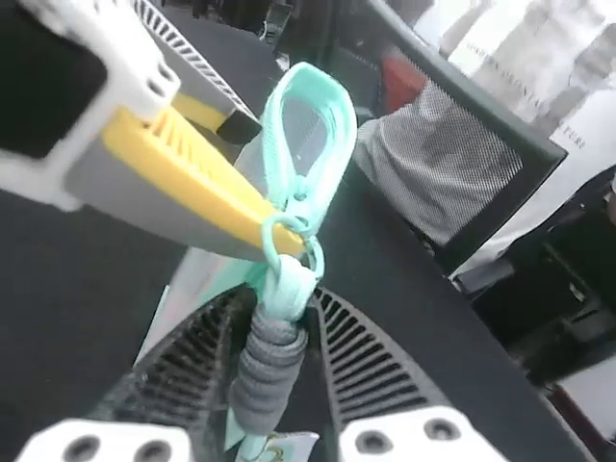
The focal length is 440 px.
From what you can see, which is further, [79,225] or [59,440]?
[79,225]

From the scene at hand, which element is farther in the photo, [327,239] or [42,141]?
[327,239]

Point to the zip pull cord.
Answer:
[271, 361]

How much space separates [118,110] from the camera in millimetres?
91

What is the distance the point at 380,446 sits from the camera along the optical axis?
7.5 centimetres

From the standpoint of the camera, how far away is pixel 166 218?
0.109 m

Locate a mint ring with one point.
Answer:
[290,238]

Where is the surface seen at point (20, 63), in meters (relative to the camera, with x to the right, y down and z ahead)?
(-0.053, -0.031, 0.083)

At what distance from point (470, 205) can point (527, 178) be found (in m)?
0.128

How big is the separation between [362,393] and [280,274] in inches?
1.82

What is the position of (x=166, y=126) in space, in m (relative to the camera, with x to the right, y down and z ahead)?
(-0.031, -0.023, 0.101)

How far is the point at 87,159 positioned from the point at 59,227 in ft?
0.881

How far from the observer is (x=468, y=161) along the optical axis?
2.247 ft

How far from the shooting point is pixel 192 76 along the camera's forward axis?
0.525ft

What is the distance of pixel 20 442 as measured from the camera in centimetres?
23.5

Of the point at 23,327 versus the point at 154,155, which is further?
the point at 23,327

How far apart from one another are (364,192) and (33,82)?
49.9cm

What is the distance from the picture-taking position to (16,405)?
0.806ft

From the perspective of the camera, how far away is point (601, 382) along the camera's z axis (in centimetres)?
147.6
